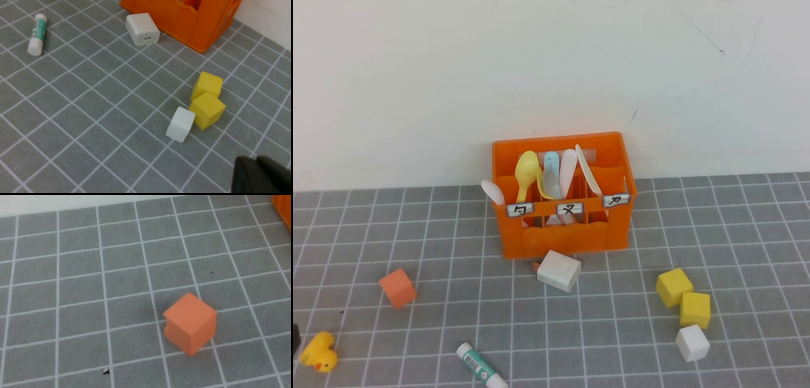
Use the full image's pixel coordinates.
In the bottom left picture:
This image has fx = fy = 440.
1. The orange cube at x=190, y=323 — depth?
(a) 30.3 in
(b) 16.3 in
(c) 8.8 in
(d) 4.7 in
(b)
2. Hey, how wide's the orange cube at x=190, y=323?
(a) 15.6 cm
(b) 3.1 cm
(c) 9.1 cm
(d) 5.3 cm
(d)
